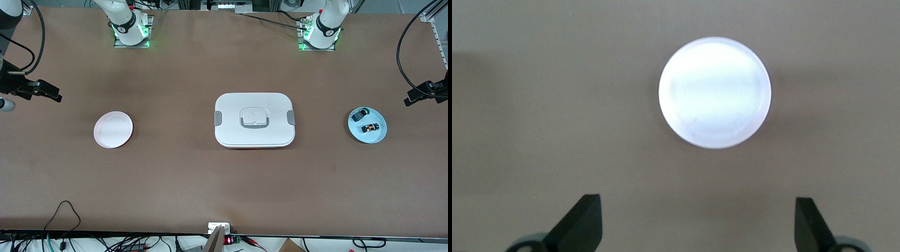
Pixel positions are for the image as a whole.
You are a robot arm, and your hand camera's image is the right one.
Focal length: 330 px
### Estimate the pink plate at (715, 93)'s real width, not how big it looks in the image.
0.184 m

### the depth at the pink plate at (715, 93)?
0.553 m

